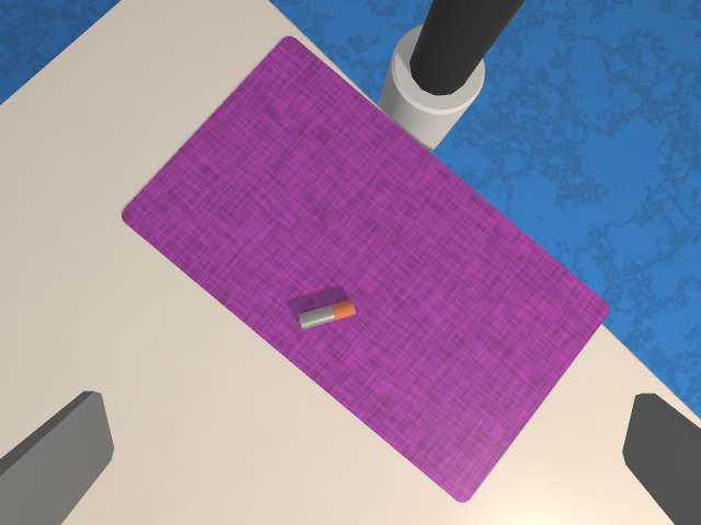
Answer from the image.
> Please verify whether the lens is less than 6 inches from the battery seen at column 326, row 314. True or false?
false
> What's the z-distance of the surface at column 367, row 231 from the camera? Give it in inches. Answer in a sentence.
The depth is 14.4 inches.
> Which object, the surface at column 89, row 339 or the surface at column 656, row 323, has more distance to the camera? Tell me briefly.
Farther: the surface at column 656, row 323
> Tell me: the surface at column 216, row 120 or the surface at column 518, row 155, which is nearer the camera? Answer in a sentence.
The surface at column 216, row 120 is nearer.
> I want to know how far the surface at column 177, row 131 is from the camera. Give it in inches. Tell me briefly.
Looks like 14.1 inches.
